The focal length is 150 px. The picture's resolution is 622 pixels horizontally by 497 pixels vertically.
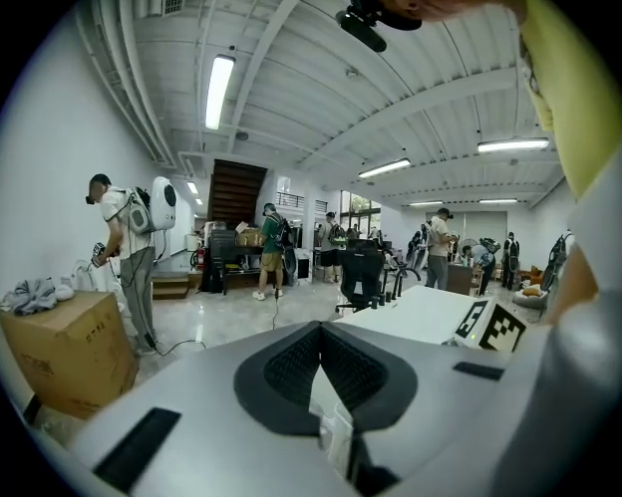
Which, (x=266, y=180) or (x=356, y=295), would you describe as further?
(x=266, y=180)

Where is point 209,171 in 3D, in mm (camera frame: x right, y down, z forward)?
(-2612, -1973, 3232)

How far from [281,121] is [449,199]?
544.2cm

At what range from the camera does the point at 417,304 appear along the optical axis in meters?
1.09

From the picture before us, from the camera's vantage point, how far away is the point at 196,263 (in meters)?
2.90

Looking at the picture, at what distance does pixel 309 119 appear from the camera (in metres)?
1.90

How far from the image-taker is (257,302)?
2246 mm

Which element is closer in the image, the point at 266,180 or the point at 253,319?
the point at 253,319

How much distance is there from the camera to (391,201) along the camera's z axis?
14.513 ft

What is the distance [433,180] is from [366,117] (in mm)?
3003

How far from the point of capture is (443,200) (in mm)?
3920

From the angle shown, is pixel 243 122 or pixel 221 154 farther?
pixel 221 154

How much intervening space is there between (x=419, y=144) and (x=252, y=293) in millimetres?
4110

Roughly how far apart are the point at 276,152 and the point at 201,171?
2.12 meters

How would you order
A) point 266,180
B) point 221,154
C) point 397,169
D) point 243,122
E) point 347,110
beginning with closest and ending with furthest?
point 347,110 < point 243,122 < point 221,154 < point 397,169 < point 266,180

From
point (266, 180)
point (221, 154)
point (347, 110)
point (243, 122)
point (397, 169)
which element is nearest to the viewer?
point (347, 110)

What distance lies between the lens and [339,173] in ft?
12.31

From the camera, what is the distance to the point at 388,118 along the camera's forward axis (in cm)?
153.0

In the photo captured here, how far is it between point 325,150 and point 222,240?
2775 millimetres

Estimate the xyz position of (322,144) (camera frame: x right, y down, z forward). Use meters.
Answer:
(0.214, -2.033, 2.602)

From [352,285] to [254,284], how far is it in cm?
213.9

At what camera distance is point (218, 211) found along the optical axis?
4019 millimetres

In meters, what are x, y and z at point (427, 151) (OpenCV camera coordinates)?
(2.266, -1.911, 2.195)
